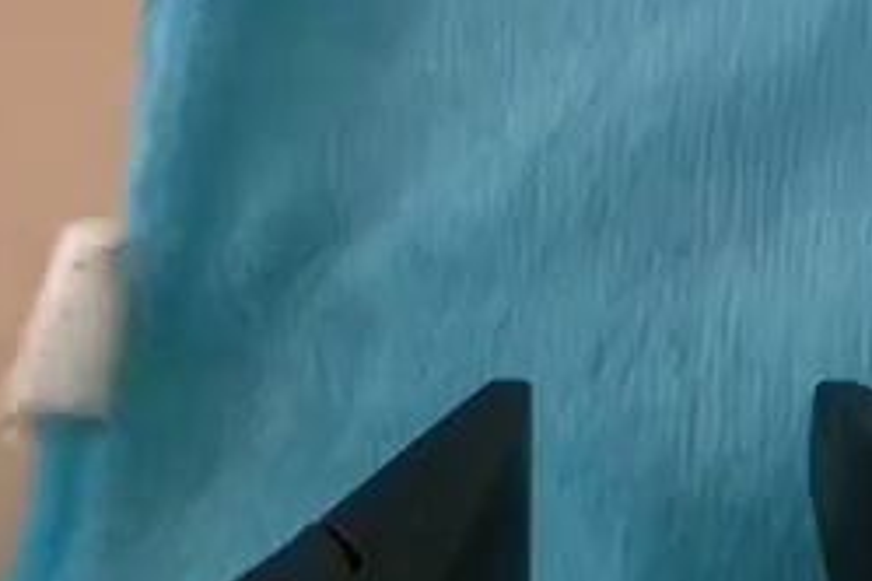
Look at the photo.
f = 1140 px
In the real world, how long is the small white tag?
About 2.5 centimetres.
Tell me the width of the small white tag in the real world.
About 1.2 centimetres.
